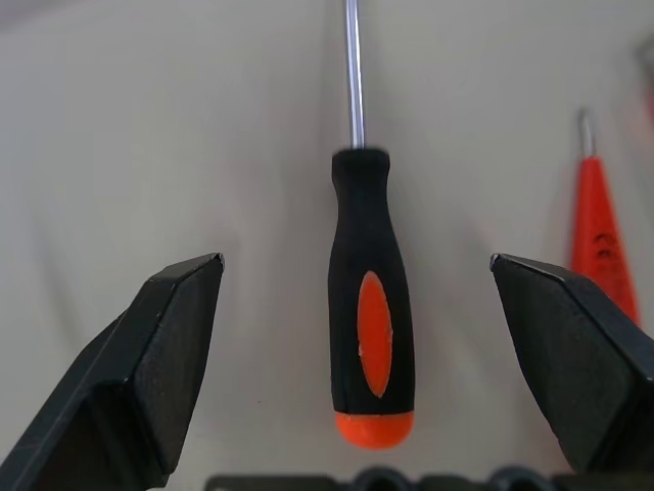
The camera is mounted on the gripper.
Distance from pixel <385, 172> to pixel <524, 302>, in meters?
0.063 meters

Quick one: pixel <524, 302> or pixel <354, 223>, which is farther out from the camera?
pixel <354, 223>

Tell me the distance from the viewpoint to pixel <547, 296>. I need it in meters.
0.079 meters

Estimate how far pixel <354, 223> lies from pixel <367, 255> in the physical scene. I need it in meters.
0.011 meters

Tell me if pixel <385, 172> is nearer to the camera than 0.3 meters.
yes

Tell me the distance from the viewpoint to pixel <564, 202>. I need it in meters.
0.142 meters

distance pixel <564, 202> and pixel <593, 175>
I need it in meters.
0.013 meters

